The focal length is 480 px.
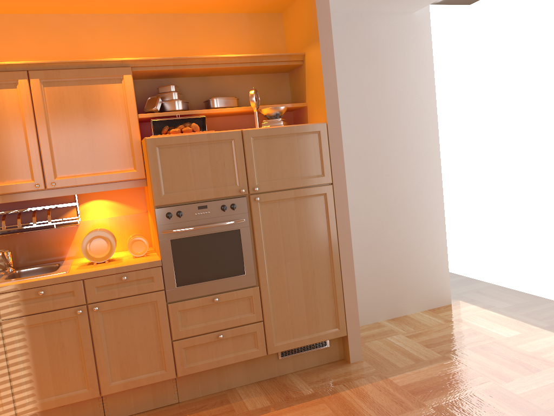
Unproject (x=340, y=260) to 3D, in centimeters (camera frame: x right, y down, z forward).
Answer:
(44, 37, 333)

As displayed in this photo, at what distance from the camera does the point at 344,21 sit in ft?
12.8

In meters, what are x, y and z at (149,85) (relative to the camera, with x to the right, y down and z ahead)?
(-0.91, -0.87, 3.41)

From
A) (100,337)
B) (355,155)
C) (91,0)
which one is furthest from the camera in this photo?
(355,155)

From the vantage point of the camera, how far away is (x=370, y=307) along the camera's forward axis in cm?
413

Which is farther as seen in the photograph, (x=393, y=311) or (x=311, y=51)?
(x=393, y=311)

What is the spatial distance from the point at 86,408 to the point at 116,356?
14.9 inches

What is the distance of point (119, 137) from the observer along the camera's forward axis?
3.06 metres

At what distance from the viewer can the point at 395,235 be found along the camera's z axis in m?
4.17

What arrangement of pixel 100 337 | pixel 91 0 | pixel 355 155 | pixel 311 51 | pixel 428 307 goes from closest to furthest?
1. pixel 100 337
2. pixel 91 0
3. pixel 311 51
4. pixel 355 155
5. pixel 428 307

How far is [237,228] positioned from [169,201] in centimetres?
46

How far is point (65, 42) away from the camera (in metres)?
3.22

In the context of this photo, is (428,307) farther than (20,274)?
Yes

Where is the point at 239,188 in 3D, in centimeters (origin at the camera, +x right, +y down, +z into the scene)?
(-24, -12, 306)

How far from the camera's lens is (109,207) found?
133 inches

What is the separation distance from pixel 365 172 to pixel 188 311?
1.91 m

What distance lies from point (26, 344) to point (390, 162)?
300 cm

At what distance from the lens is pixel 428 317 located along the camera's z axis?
4.15 meters

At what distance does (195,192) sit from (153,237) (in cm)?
54

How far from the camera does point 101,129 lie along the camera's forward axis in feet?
9.92

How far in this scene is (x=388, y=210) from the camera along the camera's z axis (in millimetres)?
4131

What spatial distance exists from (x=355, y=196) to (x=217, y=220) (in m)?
1.44

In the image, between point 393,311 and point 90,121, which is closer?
point 90,121
